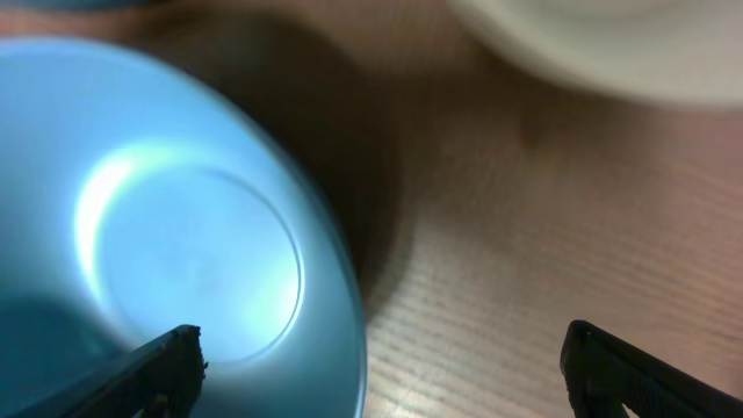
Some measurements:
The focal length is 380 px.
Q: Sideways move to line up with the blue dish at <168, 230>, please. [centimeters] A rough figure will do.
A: left: 9 cm
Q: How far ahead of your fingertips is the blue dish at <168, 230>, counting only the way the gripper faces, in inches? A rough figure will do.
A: 3 in
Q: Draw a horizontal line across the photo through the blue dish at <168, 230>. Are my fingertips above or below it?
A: below
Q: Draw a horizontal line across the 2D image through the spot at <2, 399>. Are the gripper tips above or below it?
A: above
